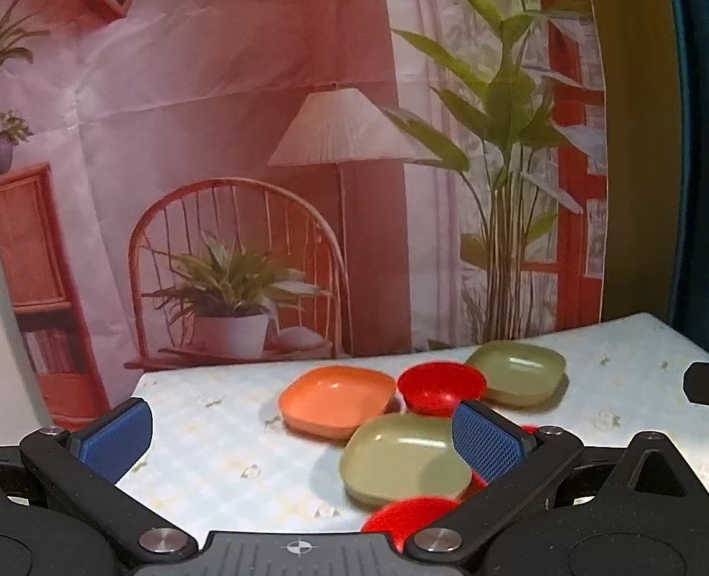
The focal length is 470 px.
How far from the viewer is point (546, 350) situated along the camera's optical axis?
0.638 metres

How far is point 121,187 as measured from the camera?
710 mm

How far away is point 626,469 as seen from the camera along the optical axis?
2.93 inches

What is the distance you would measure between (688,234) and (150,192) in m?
1.048

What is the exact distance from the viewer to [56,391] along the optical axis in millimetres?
829

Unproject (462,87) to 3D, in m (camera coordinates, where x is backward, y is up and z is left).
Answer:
(-0.677, 0.315, -0.179)

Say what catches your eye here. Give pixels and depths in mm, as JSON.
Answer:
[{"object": "orange plate", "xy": [337, 399], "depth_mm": 617}]

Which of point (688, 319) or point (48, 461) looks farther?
point (688, 319)

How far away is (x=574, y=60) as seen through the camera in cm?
64.8

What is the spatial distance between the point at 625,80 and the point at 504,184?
32.5 centimetres

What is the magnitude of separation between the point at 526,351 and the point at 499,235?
0.675ft

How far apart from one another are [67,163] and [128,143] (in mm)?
129

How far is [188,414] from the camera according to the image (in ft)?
1.967

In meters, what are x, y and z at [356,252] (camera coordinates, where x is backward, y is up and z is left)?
(-0.769, 0.059, -0.004)

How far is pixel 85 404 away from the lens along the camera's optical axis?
84.0cm

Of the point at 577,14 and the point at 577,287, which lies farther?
the point at 577,287

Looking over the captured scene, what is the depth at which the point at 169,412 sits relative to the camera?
0.605 metres

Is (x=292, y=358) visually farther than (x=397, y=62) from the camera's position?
Yes
